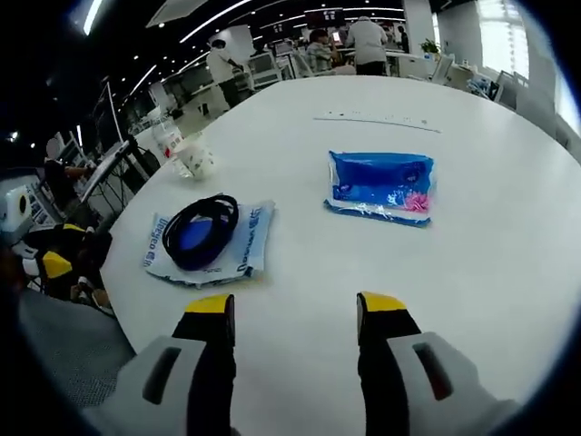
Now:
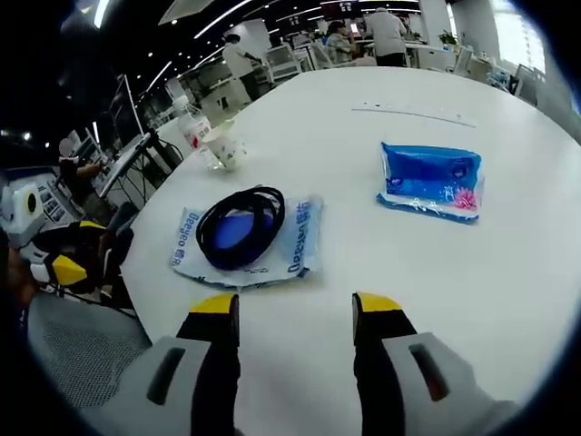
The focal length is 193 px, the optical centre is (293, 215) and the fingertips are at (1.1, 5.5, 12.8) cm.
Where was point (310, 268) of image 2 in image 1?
[255, 267]
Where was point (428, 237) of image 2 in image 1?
[373, 240]
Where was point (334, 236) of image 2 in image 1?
[282, 239]
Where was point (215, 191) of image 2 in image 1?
[184, 198]
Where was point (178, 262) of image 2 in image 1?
[149, 263]
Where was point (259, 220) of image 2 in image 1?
[216, 225]
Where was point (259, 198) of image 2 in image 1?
[218, 205]
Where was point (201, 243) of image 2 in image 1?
[167, 246]
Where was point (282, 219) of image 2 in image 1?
[235, 224]
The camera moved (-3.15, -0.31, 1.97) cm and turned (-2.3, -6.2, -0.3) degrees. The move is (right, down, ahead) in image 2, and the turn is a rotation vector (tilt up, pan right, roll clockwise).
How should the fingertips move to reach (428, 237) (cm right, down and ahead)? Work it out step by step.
In image 1: (373, 240)
Lens distortion: too large to triangulate
Depth ≈ 15.3 cm
Right of the camera ≈ 13.2 cm
Down from the camera ≈ 2.2 cm
From the fingertips = (right, down, depth) - fingertips = (13.2, 2.2, 15.3) - (1.1, 5.5, 12.8) = (12.1, -3.3, 2.5) cm
Between the fingers? no
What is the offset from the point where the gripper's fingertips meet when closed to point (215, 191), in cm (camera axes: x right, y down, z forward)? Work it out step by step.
In image 1: (184, 198)
Lens distortion: too large to triangulate
Depth ≈ 32.0 cm
Right of the camera ≈ -13.8 cm
Down from the camera ≈ -4.2 cm
From the fingertips = (right, down, depth) - fingertips = (-13.8, -4.2, 32.0) - (1.1, 5.5, 12.8) = (-14.9, -9.7, 19.2) cm
Between the fingers? no
